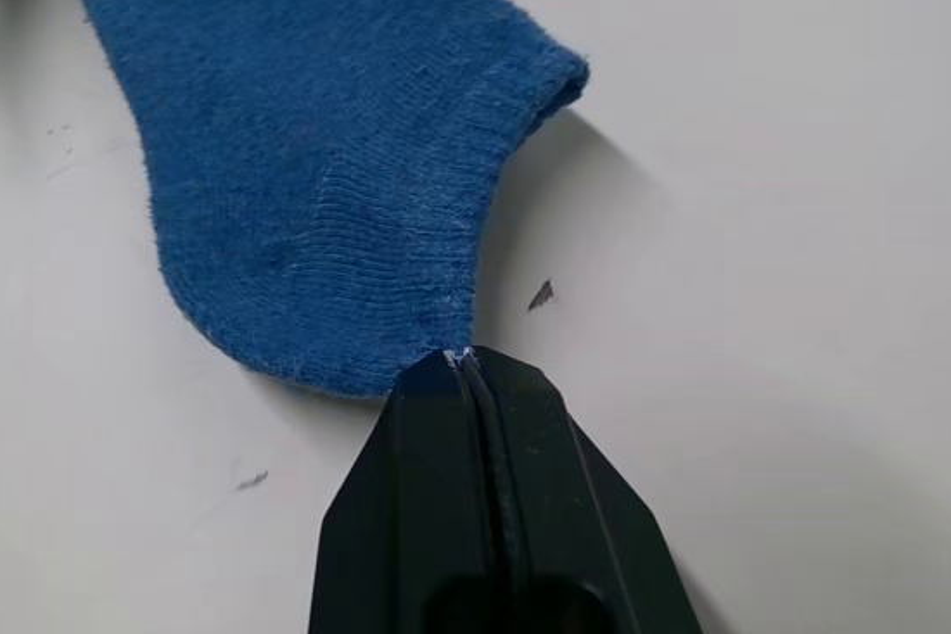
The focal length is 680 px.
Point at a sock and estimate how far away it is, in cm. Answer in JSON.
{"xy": [334, 94], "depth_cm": 13.9}
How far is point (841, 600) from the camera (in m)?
0.089
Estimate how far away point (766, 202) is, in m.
0.121
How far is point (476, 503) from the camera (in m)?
0.063
